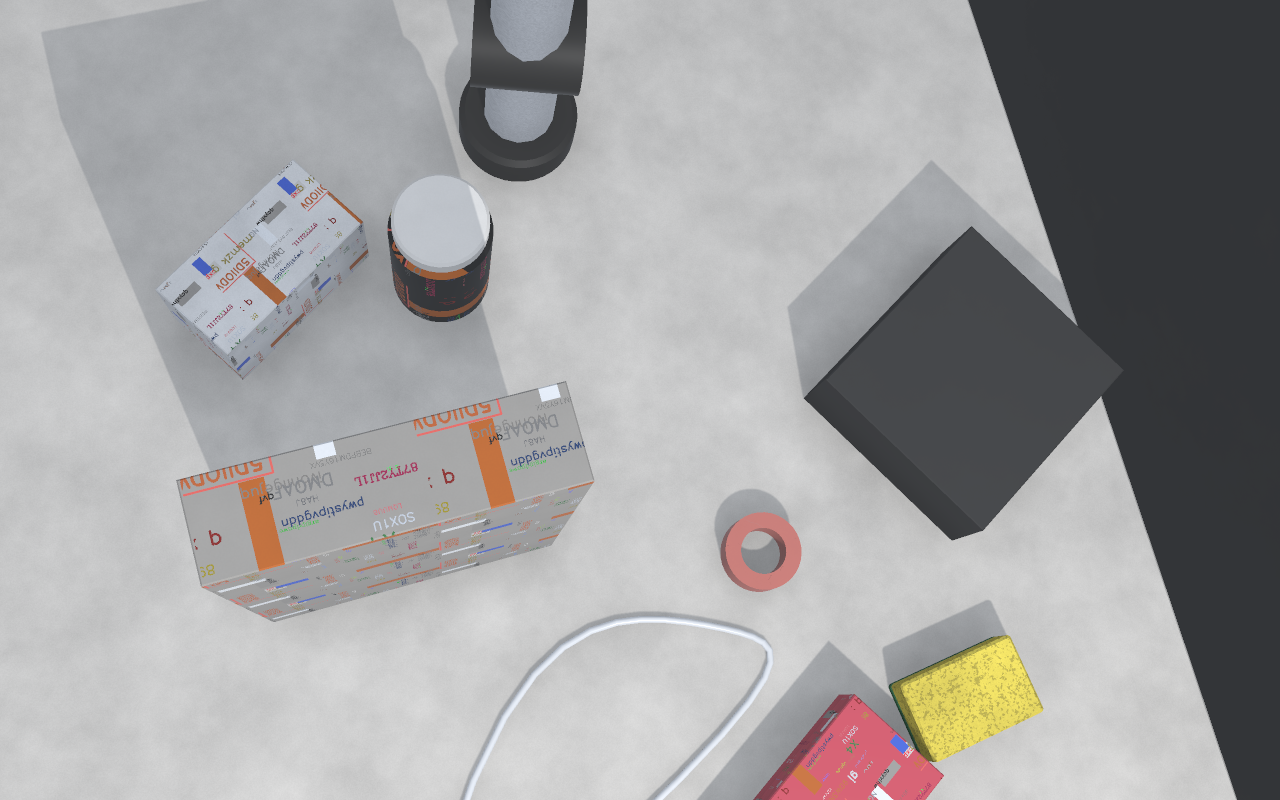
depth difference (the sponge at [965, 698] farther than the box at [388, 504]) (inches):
11.2
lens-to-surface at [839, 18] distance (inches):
42.7
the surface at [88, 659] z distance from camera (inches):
35.9
